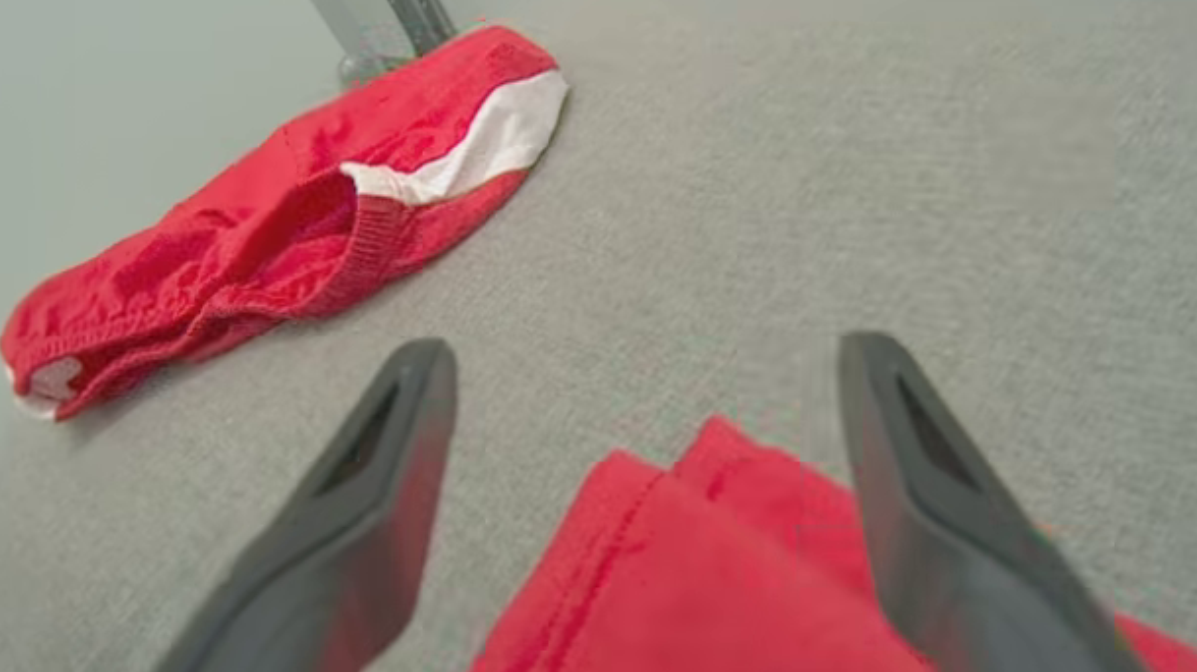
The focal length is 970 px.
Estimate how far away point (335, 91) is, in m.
1.036
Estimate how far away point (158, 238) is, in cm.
46.8
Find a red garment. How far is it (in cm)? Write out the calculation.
Position in the image: (278, 223)
Endpoints: (10, 384), (566, 81)
Size in pixels = √((566 − 10)² + (384 − 81)²) = 633 px
Real size ≈ 27.6 cm
Distance = focal length × real size ÷ size in pixels = 970 × 27.6 ÷ 633 = 42.3 cm
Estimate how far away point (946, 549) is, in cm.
7.8
